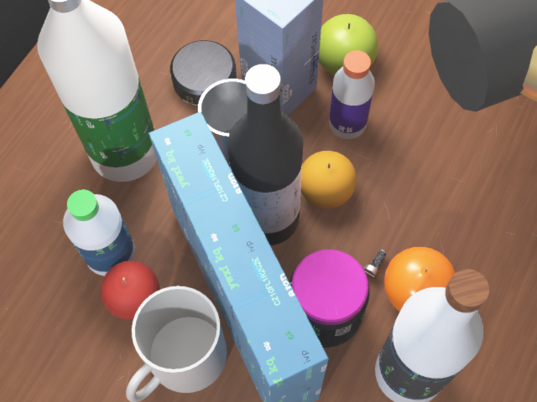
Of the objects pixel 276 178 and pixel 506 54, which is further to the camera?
pixel 276 178

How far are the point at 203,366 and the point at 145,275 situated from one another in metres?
0.135

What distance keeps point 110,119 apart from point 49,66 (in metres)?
0.097

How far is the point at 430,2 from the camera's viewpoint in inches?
42.10

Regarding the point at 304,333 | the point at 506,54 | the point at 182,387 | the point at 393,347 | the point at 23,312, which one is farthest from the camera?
the point at 23,312

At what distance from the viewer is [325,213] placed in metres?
0.940

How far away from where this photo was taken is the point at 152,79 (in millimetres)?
1024

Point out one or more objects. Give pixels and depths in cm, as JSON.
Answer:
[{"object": "box", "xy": [239, 265], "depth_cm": 70.3}, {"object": "can", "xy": [200, 69], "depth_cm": 98.8}]

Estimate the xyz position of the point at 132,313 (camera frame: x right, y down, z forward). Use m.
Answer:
(-0.150, 0.124, 0.848)

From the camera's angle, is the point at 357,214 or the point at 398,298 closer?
the point at 398,298

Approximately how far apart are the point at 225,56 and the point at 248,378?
0.410 metres

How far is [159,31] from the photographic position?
41.58 inches

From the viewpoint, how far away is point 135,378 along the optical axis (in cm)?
76.7

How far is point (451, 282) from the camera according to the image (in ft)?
1.923

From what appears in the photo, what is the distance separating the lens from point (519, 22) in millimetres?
593

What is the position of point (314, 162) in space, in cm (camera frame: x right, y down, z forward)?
(5.4, -4.6, 90.2)

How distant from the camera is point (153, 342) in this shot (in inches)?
34.33

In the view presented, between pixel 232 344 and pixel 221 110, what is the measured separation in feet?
0.923
